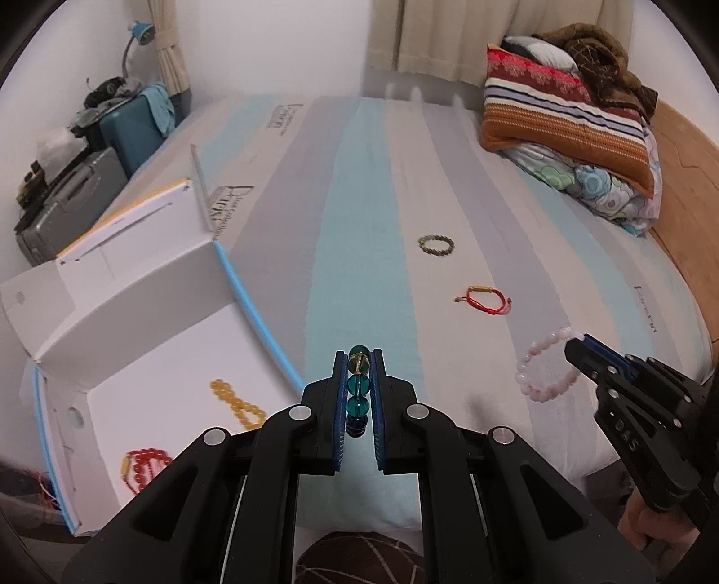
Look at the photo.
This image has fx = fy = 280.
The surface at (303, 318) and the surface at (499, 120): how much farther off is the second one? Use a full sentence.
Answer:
Relative to the surface at (303, 318), the surface at (499, 120) is further back by 308 mm.
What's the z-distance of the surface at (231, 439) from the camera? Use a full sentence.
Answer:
From the viewpoint of this photo, the surface at (231, 439) is 63 mm away.
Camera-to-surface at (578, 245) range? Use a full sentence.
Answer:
Measured from the camera, the surface at (578, 245) is 527 mm away.
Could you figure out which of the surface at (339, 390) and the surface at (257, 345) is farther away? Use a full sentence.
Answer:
For the surface at (339, 390) versus the surface at (257, 345), the deeper object is the surface at (257, 345).
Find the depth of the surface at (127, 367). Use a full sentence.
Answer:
From the look of it, the surface at (127, 367) is 294 mm from the camera.
